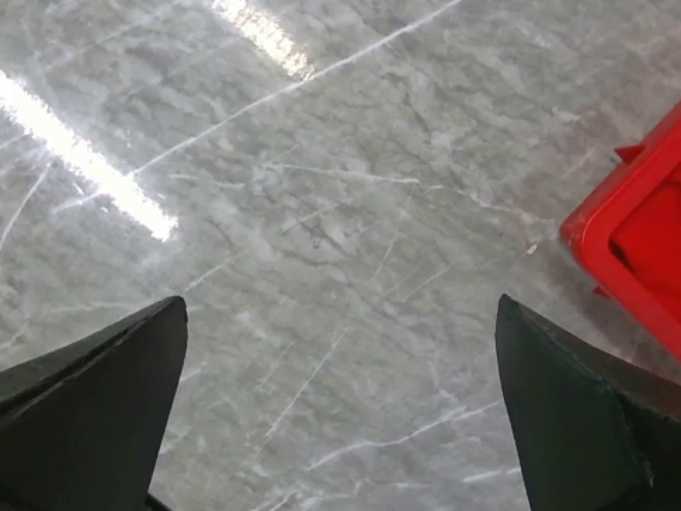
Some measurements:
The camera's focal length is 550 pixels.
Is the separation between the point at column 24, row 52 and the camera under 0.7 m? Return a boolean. true
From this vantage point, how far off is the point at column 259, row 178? 0.34 m
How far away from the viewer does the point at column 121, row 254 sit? 0.34 m
